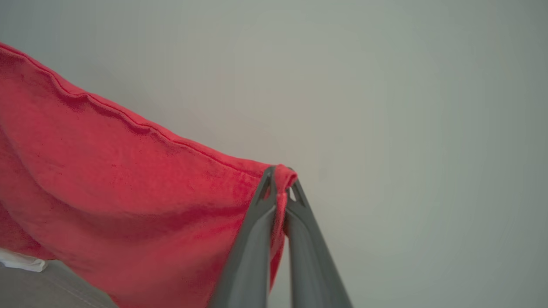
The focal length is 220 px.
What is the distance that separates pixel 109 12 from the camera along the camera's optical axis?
24.5 centimetres

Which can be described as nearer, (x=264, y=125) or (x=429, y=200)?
(x=264, y=125)

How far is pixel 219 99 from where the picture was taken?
10.00 inches

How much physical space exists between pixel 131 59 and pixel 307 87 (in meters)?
0.23

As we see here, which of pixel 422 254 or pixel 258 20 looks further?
pixel 258 20

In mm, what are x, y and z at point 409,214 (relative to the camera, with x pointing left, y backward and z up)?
(-168, -267, -75)

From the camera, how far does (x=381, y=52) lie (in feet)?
0.98

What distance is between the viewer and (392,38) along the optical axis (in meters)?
0.29

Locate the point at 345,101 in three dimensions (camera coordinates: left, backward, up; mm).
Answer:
(-103, -308, 75)

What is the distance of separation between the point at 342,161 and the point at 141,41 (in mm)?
287

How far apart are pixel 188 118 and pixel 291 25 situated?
19.7 centimetres

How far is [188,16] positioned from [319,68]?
0.672ft

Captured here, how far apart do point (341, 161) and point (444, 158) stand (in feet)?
0.52

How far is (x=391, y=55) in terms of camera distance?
0.30 meters

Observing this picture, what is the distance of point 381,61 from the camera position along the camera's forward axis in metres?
0.30

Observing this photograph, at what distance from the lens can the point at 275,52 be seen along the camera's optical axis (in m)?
0.31

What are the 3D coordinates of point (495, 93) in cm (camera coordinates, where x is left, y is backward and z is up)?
(-30.4, -28.4, 8.4)

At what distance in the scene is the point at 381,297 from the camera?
0.30m

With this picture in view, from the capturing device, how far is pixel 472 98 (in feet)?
0.95

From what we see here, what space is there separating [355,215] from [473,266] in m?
0.16
